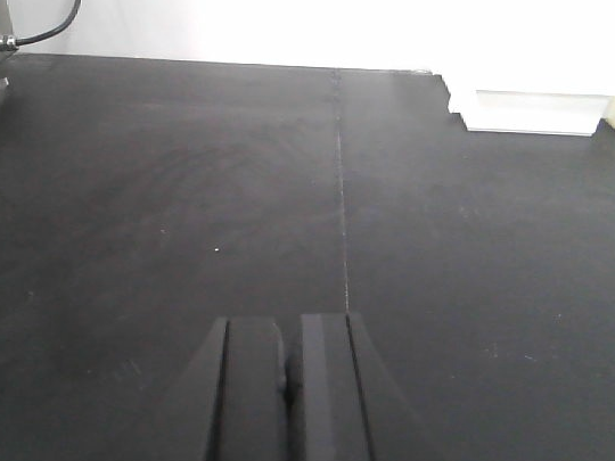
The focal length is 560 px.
[request] Quick one: depth of pixel <252, 323>?
[reply] 10.5 centimeters
[request] Who's closer to the camera, pixel <1, 365> or pixel <335, 88>?
[reply] Pixel <1, 365>
[request] Give me the range from the camera to pixel <50, 197>.
[reply] 45.8 centimeters
[request] I wonder if pixel <24, 454> is further away from the camera than pixel <448, 324>. True or false?
[reply] False
